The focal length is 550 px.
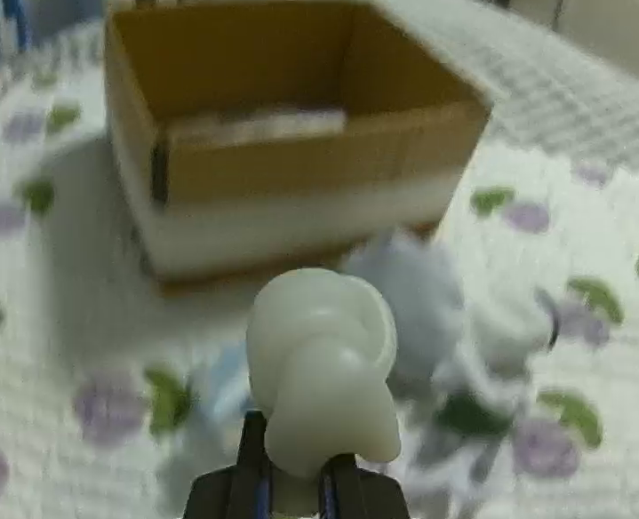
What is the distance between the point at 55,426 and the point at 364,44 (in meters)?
0.371

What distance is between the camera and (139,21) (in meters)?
0.359

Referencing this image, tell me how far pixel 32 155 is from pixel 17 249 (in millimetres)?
102

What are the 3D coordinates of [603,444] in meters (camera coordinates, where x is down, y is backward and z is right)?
(0.104, -0.274, 0.166)

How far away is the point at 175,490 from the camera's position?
0.807 feet

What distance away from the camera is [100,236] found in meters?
0.345

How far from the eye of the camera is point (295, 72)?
0.456 meters

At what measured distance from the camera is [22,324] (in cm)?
29.2

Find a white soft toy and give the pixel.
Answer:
[325, 373]

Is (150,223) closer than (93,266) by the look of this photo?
Yes

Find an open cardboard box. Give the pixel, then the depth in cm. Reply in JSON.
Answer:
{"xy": [287, 137], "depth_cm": 26.6}

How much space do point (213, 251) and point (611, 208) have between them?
1.144ft

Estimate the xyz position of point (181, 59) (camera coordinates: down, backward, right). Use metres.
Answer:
(-0.157, -0.397, -0.105)

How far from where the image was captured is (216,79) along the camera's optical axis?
16.74 inches

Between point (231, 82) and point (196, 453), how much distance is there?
30.5cm

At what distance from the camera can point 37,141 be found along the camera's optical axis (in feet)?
1.310

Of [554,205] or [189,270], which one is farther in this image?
[554,205]

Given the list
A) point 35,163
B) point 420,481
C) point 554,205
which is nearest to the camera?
point 420,481

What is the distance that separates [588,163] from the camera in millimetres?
484
